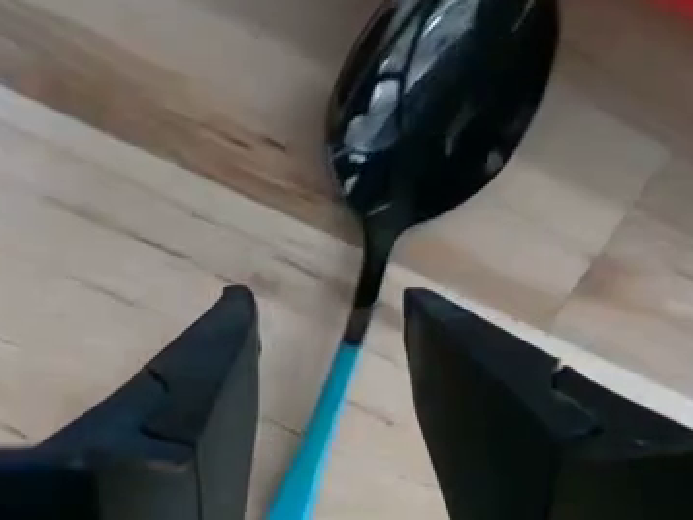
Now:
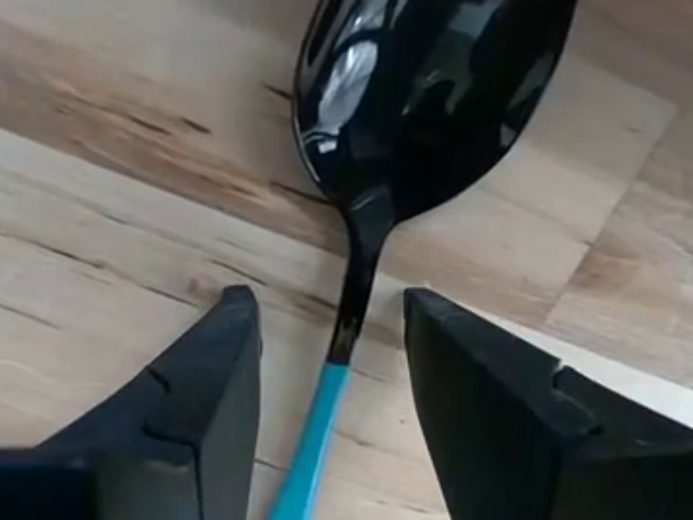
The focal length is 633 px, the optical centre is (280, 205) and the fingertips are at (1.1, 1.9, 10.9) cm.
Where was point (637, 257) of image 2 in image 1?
[631, 272]
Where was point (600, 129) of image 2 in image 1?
[601, 161]
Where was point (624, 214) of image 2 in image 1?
[621, 235]
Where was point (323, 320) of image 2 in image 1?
[346, 304]
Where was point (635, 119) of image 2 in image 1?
[632, 155]
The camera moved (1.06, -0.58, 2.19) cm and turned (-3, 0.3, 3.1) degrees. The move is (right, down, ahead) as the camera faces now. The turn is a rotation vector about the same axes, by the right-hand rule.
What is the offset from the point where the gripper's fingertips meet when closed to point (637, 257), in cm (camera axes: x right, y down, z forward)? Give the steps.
Same point in image 1: (631, 272)
Lens distortion: small
Without the rotation = (631, 272) rotated by (3, -0.3, -3.1) degrees = (628, 220)
Shift in y = 220 - 257 = -37 px
Pixels from centre = 220 - 205 = 15 px
Depth = (focal length · move down - pixels from centre · move ahead) / shift = (633 · (-0.58) - 15 · 2.19) / (-37) = (-367.14 - 32.85) / (-37) = -399.99 / (-37) = 10.8 cm
Right of the camera = (x - centre x) · depth / focal length = (637 - 280) · 10.8 / 633 = 6.1 cm
Down from the camera = (y - centre y) · depth / focal length = (257 - 205) · 10.8 / 633 = 0.9 cm
Offset = (right, down, depth) - fingertips = (6.1, 0.9, 10.8) - (1.1, 1.9, 10.9) = (5.0, -1.0, -0.1) cm
Is that point where the fingertips would close? no
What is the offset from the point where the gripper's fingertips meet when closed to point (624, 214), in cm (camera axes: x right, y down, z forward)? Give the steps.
Same point in image 1: (621, 235)
Lens distortion: small
Without the rotation = (621, 235) rotated by (3, -0.3, -3.1) degrees = (617, 183)
Shift in y = 183 - 214 = -31 px
Pixels from centre = 183 - 205 = -22 px
Depth = (focal length · move down - pixels from centre · move ahead) / shift = (633 · (-0.58) - (-22) · 2.19) / (-31) = (-367.14 - (-48.18)) / (-31) = -318.96 / (-31) = 10.3 cm
Right of the camera = (x - centre x) · depth / focal length = (624 - 280) · 10.3 / 633 = 5.6 cm
Down from the camera = (y - centre y) · depth / focal length = (214 - 205) · 10.3 / 633 = 0.1 cm
Offset = (right, down, depth) - fingertips = (5.6, 0.1, 10.3) - (1.1, 1.9, 10.9) = (4.5, -1.8, -0.6) cm
Is that point where the fingertips would close? no
